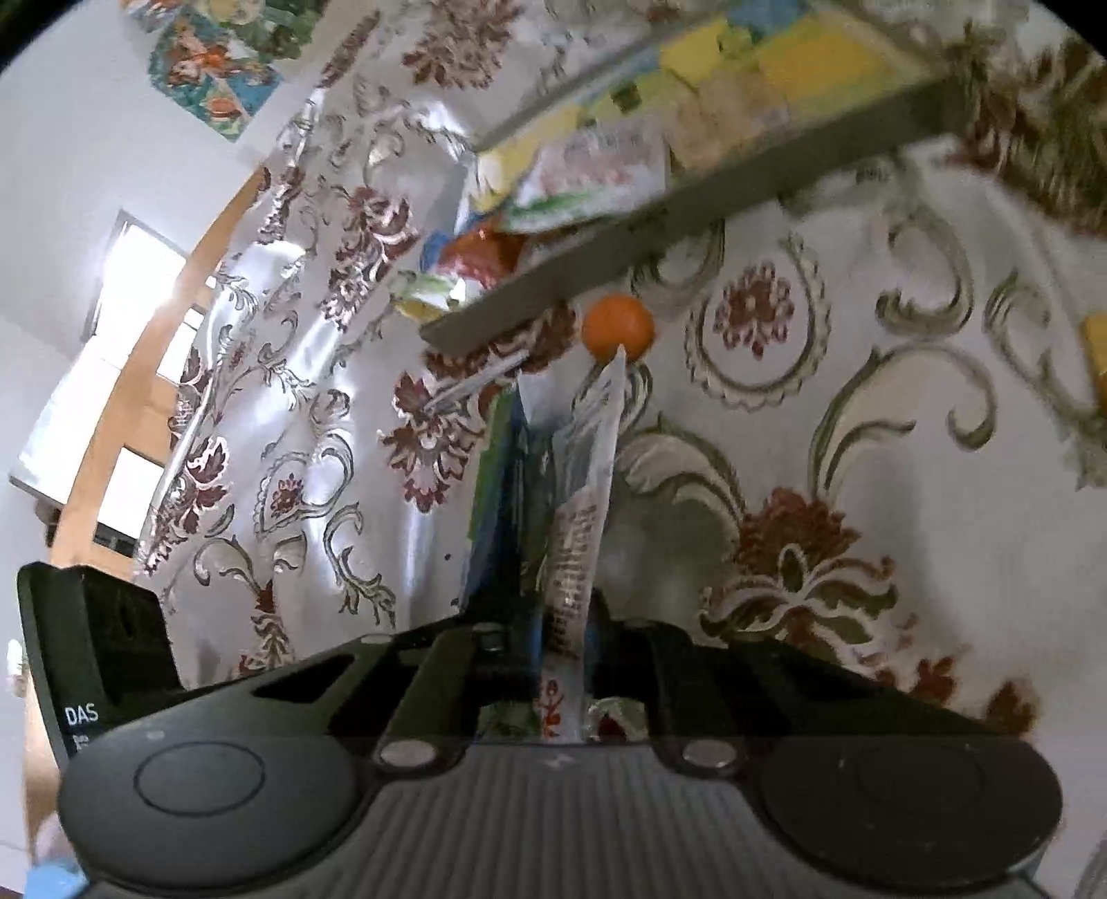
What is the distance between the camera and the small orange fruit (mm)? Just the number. 230
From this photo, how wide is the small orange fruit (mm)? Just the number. 34
